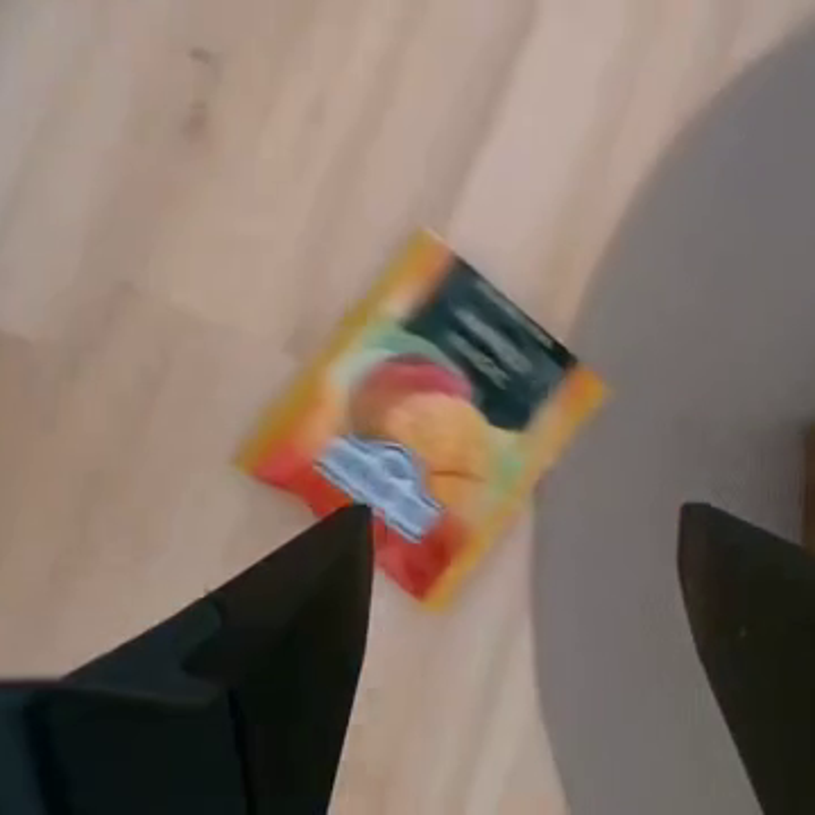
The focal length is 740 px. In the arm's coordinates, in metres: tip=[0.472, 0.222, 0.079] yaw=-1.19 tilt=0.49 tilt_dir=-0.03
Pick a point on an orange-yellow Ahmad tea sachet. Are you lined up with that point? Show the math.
Orange-yellow Ahmad tea sachet: pixel (419, 426)
Spot straight below the gripper: (441, 517)
Offset right in the picture ~ -0.006 m
Offset up in the picture ~ 0.023 m
Picture right, in the arm's axes = (cos(yaw), sin(yaw)) = (cos(-1.19), sin(-1.19)) = (0.372, -0.928)
Picture up, in the arm's axes = (-sin(yaw), cos(yaw)) = (0.928, 0.372)
Move = offset right * picture right + offset up * picture up = -0.006 * (0.372, -0.928) + 0.023 * (0.928, 0.372) = (0.019, 0.014) m
Target = tip + move = (0.472, 0.222) + (0.019, 0.014) = (0.491, 0.236) m
Length of the move = sqrt(0.019**2 + 0.014**2) = 0.024 m
Lined up (within 0.02 m)? 0.024 >= 0.02, so no
